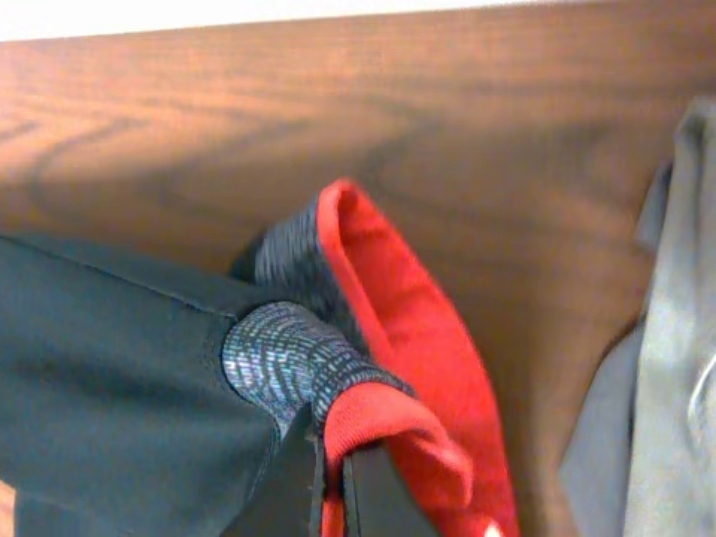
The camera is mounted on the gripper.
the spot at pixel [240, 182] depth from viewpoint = 10.9 inches
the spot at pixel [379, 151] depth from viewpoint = 10.1 inches
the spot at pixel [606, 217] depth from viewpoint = 8.8 inches
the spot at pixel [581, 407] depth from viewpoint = 8.6 inches
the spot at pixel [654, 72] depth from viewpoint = 8.8 inches
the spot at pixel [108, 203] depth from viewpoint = 12.0 inches
